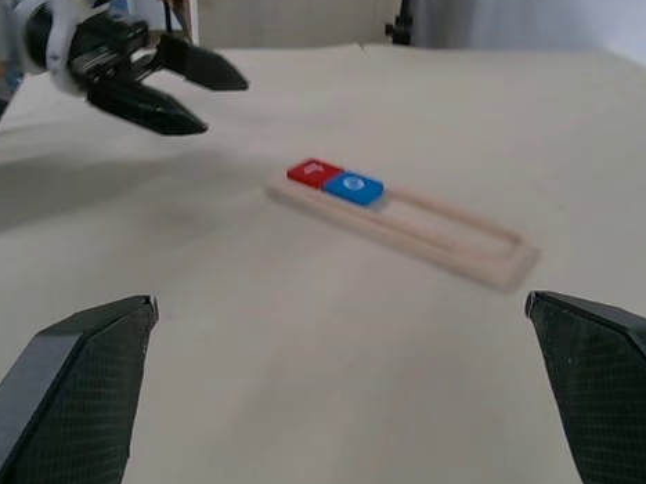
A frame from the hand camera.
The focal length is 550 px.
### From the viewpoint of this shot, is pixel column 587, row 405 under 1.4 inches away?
no

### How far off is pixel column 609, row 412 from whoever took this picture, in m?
roughly 0.076 meters

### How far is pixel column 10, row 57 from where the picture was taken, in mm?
roughly 392 millimeters

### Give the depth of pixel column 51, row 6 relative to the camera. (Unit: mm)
roughly 363 millimeters

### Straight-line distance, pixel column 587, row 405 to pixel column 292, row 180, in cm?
roughly 35.1 centimeters

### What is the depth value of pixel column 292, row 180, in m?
roughly 0.420 meters

